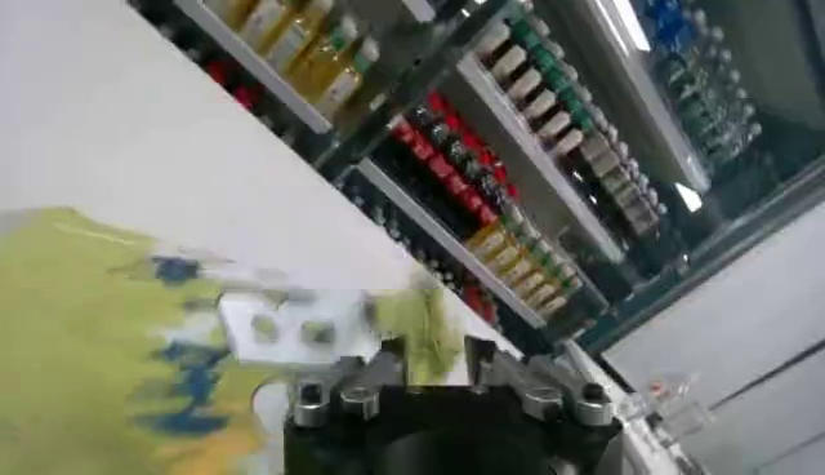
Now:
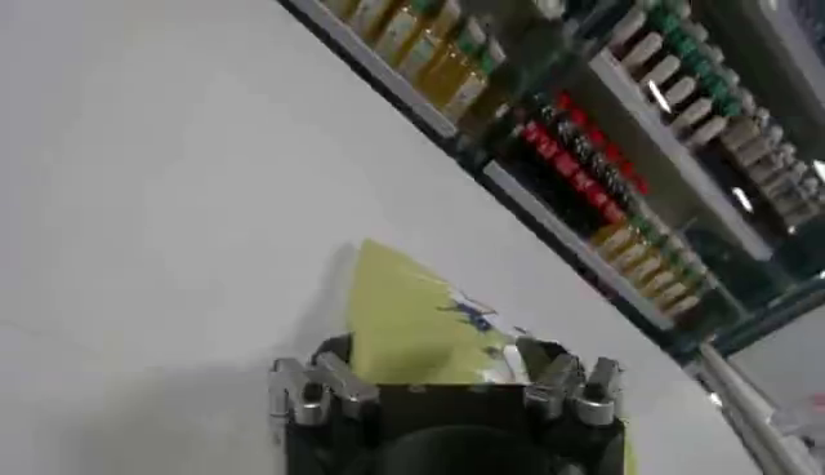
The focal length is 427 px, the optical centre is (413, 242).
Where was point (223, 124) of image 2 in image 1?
out of view
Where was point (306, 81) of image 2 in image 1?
[51, 54]
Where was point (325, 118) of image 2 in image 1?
[65, 95]
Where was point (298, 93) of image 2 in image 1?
[26, 62]
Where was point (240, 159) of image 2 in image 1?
out of view
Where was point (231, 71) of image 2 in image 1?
out of view
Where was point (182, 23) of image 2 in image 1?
out of view
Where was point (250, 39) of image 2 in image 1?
out of view
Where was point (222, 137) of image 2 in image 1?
out of view
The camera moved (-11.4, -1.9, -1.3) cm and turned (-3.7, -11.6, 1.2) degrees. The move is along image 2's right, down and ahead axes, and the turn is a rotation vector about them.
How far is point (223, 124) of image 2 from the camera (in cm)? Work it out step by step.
Match in image 1: out of view, so can't triangulate
Depth ≈ 25.5 cm
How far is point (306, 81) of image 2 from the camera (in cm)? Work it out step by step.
Match in image 1: (51, 54)
Lens distortion: small
Without the rotation = (51, 54) rotated by (3.7, 11.6, -1.2) degrees = (168, 54)
Parallax in x = 168 - 306 = -138 px
Pixels from centre = 168 - 413 = -245 px
Depth = (focal length * move right - pixels from centre * move ahead) / parallax = (427 * (-11.4) - (-245) * (-1.3)) / (-138) = (-4867.8 - 318.5) / (-138) = -5186.3 / (-138) = 37.6 cm
